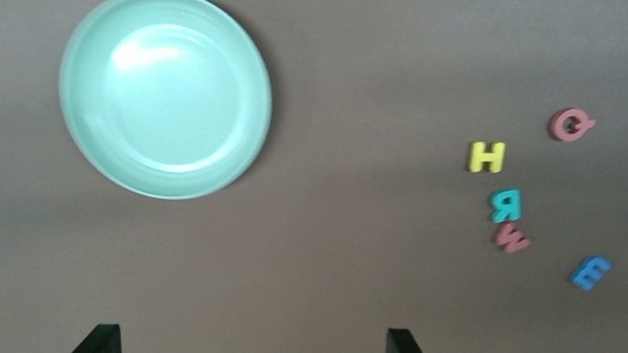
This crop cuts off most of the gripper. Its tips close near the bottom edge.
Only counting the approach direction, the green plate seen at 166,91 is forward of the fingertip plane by 29.6 centimetres.
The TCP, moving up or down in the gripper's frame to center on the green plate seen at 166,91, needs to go 12.6 centimetres up.
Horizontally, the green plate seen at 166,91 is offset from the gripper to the left.
